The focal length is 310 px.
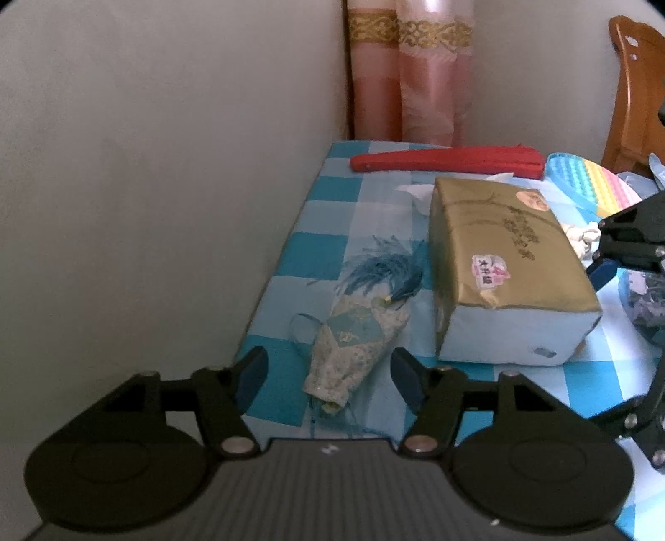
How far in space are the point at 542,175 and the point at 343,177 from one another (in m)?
0.27

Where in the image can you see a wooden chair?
(633,98)

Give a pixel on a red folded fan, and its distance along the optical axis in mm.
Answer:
(446,163), 345 mm

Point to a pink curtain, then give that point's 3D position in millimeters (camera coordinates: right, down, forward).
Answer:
(412, 77), at (126, -304, 412)

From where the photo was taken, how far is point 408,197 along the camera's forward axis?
1.005 feet

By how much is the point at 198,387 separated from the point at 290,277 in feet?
0.50

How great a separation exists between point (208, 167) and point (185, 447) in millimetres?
129

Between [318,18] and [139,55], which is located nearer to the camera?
[139,55]

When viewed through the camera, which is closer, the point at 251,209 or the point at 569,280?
the point at 569,280

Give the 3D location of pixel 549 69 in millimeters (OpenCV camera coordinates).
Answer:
(727, -677, 685)

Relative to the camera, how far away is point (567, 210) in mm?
288

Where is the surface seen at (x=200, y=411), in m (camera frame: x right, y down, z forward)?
(-0.035, 0.037, 0.071)

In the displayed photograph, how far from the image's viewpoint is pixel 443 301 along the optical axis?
167 millimetres

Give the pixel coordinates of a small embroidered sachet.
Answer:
[354, 346]

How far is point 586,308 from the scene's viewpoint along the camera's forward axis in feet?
0.40

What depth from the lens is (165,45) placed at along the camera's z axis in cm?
8.8

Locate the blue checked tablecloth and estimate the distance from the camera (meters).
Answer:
(316, 258), 0.248 meters

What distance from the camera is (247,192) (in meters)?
0.19

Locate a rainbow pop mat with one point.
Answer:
[593,186]

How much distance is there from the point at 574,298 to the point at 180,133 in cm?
20.6

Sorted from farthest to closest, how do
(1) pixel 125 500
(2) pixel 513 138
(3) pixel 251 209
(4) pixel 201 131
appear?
1. (2) pixel 513 138
2. (3) pixel 251 209
3. (4) pixel 201 131
4. (1) pixel 125 500

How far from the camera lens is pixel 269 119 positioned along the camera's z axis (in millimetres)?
206

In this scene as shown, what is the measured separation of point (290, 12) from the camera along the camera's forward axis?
7.92 inches
